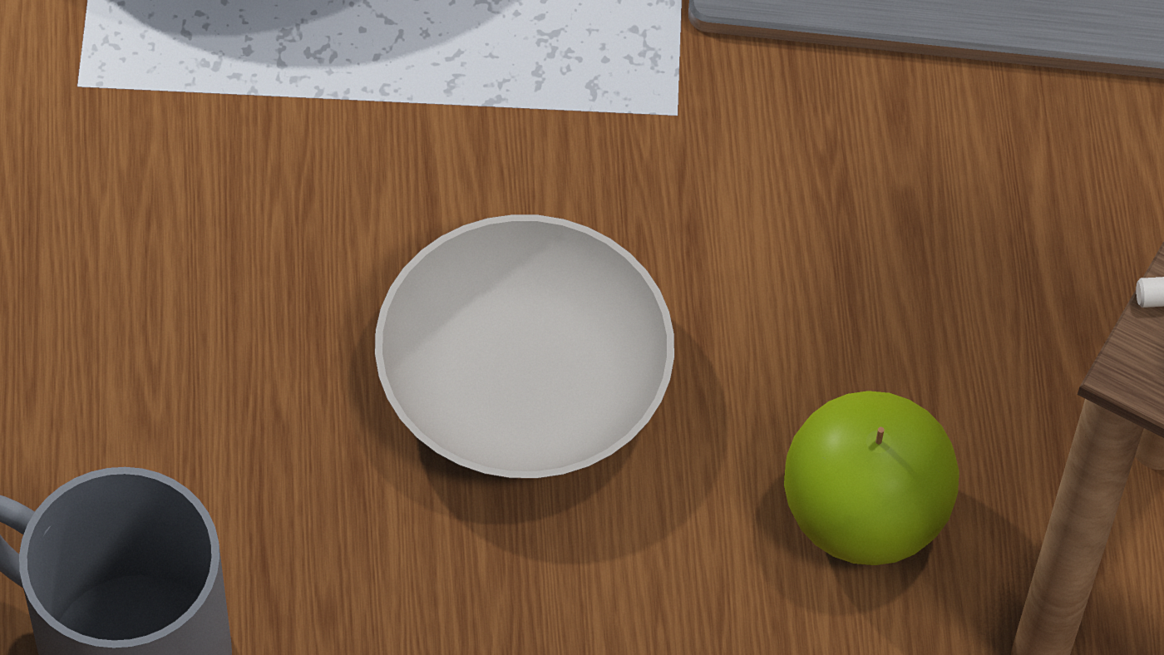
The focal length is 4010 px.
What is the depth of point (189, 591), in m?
1.610
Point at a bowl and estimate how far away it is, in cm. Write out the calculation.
Position in the image: (525, 346)
Endpoints: (375, 346), (673, 346)
Span in the image = 673 - 375 = 298 px
Physical span ≈ 12.2 cm
Distance = focal length · physical span / span in the image = 4010 · 12.2 / 298 = 164.2 cm
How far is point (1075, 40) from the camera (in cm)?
173.7
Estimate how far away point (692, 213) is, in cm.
170.4
